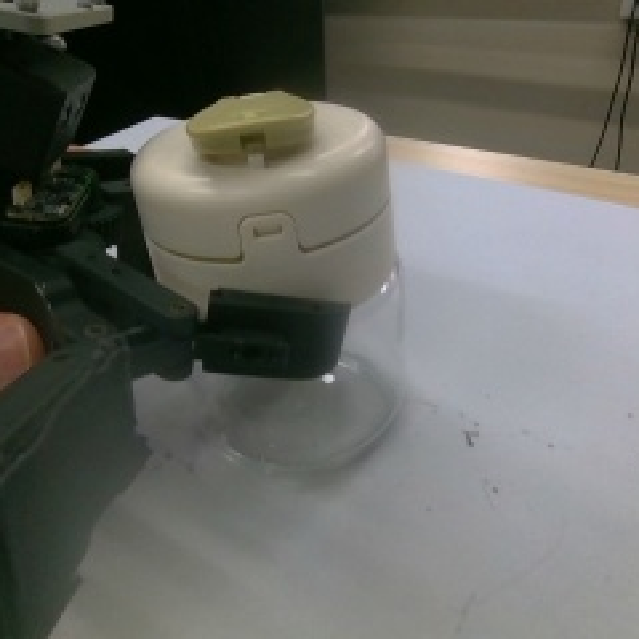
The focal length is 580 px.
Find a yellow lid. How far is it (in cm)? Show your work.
Position in the image: (259, 123)
Endpoints: (190, 133), (311, 116)
Apparent span = sqrt((311 - 190)^2 + (133 - 116)^2) = 122 px
Physical span ≈ 3.2 cm
Distance = focal length * physical span / apparent span = 580 * 3.2 / 122 = 15.2 cm
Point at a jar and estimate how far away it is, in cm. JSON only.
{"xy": [259, 179], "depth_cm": 15.0}
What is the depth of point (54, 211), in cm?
16.2
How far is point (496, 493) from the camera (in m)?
0.201
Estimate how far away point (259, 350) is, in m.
0.153
